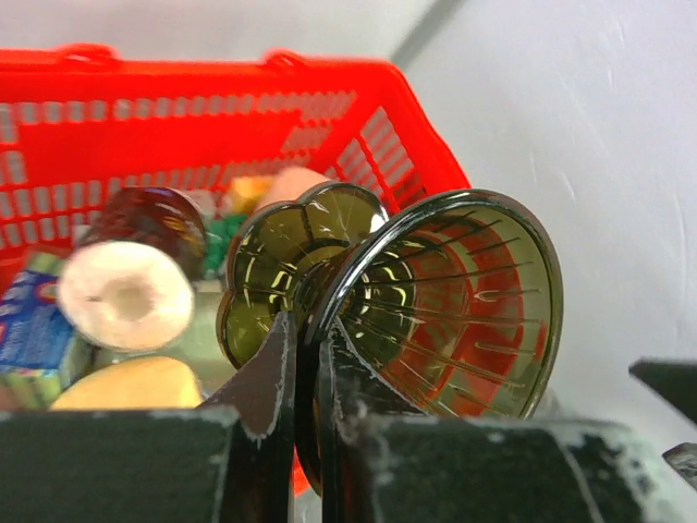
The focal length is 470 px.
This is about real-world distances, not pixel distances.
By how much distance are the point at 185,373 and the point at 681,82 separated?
667 millimetres

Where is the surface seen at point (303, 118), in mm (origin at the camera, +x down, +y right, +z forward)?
(-148, -47, 484)

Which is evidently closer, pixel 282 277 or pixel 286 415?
pixel 286 415

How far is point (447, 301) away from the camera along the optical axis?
18.7 cm

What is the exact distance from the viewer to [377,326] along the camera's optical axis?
191 millimetres

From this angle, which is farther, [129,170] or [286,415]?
[129,170]

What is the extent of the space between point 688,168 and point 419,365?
0.612m

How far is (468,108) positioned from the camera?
2.724 ft

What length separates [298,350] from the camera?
11.4cm

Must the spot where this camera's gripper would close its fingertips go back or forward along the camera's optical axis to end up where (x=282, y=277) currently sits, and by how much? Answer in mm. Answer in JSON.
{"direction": "forward", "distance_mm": 26}

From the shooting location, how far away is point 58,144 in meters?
0.348

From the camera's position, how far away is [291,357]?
102mm

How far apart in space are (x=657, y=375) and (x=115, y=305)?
0.378 meters

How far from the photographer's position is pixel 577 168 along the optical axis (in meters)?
0.721

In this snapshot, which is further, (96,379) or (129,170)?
(129,170)

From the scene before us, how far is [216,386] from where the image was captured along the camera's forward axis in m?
0.430

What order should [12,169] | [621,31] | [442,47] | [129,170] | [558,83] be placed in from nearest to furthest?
[12,169], [129,170], [621,31], [558,83], [442,47]

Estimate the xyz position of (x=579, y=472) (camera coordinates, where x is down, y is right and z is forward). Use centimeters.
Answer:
(1.4, 1.5, 3.2)

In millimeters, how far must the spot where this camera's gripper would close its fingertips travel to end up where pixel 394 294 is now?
53

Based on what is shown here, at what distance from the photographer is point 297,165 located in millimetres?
566

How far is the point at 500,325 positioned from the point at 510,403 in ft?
0.093

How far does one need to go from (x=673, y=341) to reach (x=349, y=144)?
0.535 metres

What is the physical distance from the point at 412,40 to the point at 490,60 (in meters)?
0.160

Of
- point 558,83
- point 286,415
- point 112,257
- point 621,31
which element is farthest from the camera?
point 558,83

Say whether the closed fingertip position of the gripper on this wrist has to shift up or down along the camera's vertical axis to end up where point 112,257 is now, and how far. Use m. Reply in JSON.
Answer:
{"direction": "up", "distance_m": 0.022}

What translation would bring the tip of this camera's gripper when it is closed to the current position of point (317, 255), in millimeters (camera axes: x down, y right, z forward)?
(-21, 0, 28)

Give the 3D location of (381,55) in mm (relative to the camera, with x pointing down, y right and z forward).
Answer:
(-382, 60, 874)
